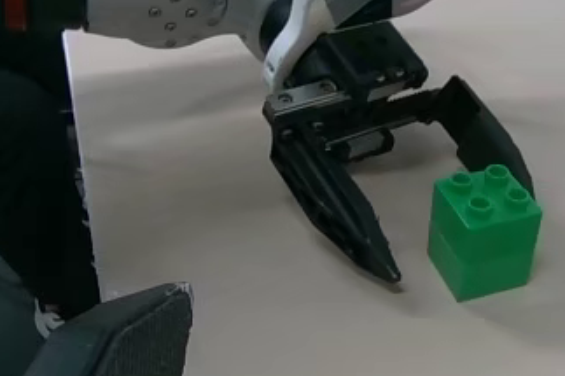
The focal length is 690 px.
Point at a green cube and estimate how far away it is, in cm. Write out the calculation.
Location: (483, 235)
Edges: (470, 173), (499, 290)
Size in pixels = sqrt((499 - 470)^2 + (290 - 173)^2) = 121 px
Real size ≈ 4.5 cm
Depth = focal length * real size / size in pixels = 690 * 4.5 / 121 = 25.7 cm
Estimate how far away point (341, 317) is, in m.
0.253
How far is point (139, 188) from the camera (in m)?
0.316
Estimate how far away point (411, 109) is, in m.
0.316
